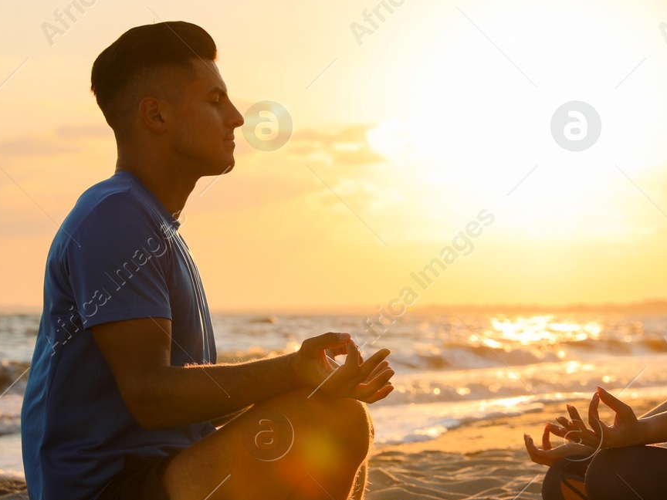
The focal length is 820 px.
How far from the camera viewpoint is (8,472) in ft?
19.3

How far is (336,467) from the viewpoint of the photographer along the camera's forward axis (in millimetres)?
2591

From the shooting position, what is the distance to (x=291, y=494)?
2.53 meters

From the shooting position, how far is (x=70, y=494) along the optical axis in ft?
8.63

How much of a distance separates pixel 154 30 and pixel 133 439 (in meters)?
1.41

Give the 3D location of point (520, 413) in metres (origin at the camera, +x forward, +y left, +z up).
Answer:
(9.43, -2.20, -1.93)

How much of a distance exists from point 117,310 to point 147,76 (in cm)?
93

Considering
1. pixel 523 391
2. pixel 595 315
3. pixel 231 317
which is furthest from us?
pixel 595 315

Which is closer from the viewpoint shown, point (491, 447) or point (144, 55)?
point (144, 55)

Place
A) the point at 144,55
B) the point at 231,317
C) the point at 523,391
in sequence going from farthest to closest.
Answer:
the point at 231,317 → the point at 523,391 → the point at 144,55

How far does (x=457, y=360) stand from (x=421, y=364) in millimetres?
1306

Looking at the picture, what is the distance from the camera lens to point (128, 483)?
2.55 metres

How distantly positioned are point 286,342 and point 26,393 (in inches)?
739

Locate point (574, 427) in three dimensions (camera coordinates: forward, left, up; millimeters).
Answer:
(2788, -843, -620)

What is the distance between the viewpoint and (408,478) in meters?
5.08

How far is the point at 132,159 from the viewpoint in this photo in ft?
9.68

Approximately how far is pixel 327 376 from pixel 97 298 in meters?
0.70

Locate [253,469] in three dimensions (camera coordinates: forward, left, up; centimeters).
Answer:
(239, 23, -63)

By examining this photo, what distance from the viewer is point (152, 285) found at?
2516 mm

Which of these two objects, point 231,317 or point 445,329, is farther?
point 231,317

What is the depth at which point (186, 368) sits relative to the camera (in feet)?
7.86

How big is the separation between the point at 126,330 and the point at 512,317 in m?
59.2

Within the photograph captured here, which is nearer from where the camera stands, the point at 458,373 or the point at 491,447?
the point at 491,447
